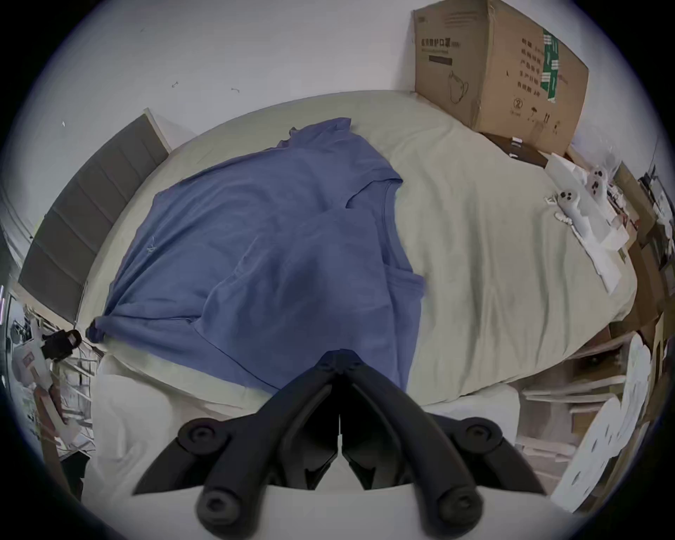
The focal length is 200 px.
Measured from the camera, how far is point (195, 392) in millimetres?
173

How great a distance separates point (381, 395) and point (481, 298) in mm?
188

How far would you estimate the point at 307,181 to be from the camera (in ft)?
1.03

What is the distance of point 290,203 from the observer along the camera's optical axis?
291 mm

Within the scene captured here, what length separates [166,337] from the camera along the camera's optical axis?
0.639 feet

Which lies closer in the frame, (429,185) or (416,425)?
(416,425)

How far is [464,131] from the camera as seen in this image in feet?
1.32

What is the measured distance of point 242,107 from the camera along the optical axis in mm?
758

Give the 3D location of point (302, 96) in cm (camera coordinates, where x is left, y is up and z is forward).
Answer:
(17.9, 89.4, 75.9)

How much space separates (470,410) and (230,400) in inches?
9.80

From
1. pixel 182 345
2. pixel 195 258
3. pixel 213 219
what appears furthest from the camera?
pixel 213 219

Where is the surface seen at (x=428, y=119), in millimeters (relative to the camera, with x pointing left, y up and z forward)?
(-272, 451, 446)

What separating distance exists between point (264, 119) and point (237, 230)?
25.86 inches

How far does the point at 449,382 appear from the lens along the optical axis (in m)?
0.15

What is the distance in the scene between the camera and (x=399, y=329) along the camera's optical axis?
0.583 ft

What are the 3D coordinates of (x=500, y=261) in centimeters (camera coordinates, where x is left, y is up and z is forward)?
(-21.1, 1.1, 20.1)

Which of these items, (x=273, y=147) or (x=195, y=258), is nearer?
(x=195, y=258)

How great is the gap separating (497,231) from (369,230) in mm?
194

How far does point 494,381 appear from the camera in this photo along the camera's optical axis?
141 millimetres

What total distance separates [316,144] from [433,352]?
0.44m

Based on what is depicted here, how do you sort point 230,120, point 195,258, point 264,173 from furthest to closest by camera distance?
point 230,120
point 264,173
point 195,258

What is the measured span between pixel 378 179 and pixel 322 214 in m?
0.12

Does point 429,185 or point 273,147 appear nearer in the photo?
point 429,185
